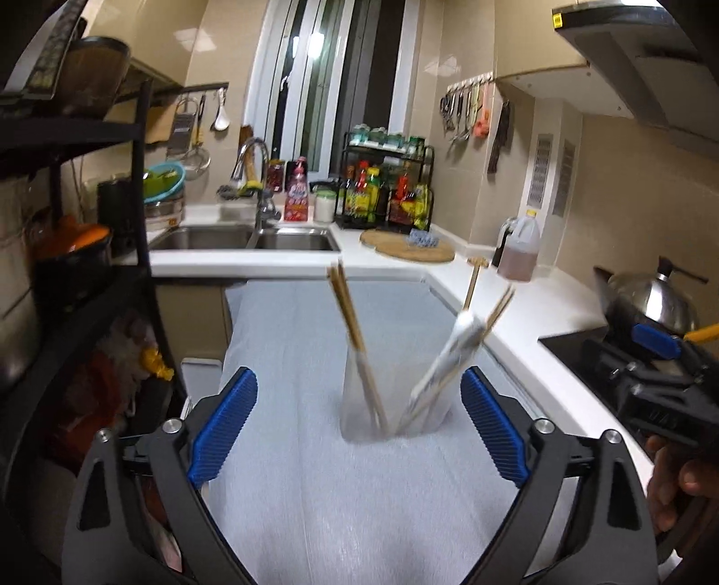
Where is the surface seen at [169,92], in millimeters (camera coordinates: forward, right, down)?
(779, -873, -916)

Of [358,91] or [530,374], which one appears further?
[358,91]

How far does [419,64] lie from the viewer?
1.001 meters

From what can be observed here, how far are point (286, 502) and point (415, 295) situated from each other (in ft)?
1.949

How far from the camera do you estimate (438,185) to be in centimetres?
111.9

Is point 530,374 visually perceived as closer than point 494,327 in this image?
Yes

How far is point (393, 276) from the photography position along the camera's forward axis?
2.627ft

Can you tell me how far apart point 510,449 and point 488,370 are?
0.466 meters

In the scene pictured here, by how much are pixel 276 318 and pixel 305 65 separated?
4.040ft

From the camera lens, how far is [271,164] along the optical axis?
110.6 cm

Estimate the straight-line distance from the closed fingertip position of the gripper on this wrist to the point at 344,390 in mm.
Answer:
182

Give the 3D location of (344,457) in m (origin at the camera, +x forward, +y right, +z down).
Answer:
(0.303, -0.019, 0.207)

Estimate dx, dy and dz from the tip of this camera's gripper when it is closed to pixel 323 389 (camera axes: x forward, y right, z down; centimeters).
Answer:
(27.7, -5.6, 11.5)

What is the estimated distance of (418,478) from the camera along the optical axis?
0.281 meters

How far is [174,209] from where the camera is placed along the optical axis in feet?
3.053

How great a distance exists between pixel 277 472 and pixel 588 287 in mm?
1070

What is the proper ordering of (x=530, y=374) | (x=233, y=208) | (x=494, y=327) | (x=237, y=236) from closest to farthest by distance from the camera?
1. (x=530, y=374)
2. (x=494, y=327)
3. (x=237, y=236)
4. (x=233, y=208)

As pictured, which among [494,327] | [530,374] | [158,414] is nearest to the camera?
[530,374]

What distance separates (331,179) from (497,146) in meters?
0.783

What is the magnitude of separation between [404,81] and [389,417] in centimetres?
145.1

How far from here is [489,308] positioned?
2.017ft

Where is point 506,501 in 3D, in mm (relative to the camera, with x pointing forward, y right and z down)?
(239, 187, 265)

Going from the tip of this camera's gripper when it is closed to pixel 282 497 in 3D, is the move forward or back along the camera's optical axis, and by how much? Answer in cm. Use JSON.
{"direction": "forward", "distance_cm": 10.7}

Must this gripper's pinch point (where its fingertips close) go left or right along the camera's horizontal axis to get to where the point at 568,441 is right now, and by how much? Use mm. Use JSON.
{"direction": "right", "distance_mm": 65}

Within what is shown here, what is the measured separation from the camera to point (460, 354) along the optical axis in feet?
0.942

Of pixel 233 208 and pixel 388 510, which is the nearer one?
pixel 388 510

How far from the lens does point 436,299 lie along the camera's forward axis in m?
0.721
